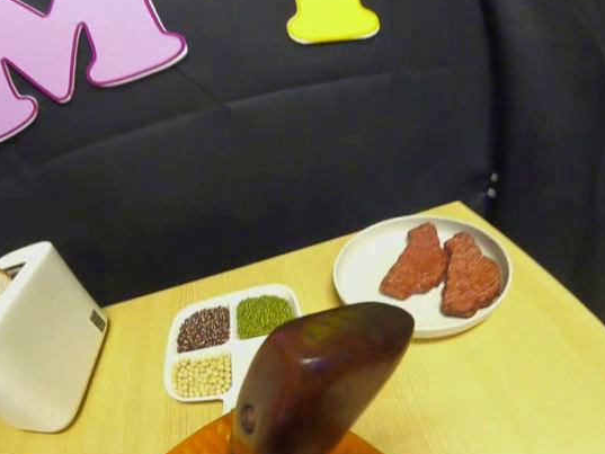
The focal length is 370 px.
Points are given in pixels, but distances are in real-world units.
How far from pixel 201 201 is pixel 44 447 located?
47.1 cm

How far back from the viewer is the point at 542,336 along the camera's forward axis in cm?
27.6

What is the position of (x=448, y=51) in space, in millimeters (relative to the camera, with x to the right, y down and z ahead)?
(285, -383, 567)

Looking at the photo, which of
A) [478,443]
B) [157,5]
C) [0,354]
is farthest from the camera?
[157,5]

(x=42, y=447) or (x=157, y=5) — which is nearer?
(x=42, y=447)

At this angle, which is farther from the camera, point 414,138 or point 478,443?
point 414,138

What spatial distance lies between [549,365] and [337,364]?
0.306 meters

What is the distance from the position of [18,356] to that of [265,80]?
0.520 m

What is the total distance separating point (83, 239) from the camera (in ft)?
1.707

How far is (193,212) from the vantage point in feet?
1.853

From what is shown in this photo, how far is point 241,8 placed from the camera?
43.6 cm

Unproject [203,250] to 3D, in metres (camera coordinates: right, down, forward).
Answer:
(-0.171, 0.045, 0.604)

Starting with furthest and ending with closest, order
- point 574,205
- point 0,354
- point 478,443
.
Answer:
point 574,205
point 0,354
point 478,443

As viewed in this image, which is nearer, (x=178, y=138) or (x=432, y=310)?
(x=432, y=310)

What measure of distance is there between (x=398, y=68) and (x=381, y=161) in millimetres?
198

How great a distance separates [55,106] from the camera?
0.412m

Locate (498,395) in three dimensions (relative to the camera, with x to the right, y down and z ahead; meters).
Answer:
(0.170, 0.155, 0.238)

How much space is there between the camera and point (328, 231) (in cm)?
66.8

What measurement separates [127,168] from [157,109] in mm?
112

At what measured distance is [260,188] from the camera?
0.584 m

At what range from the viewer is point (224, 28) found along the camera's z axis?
1.460ft

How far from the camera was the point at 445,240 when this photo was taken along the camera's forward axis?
0.433 m

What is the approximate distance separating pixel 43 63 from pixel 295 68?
38.8 centimetres
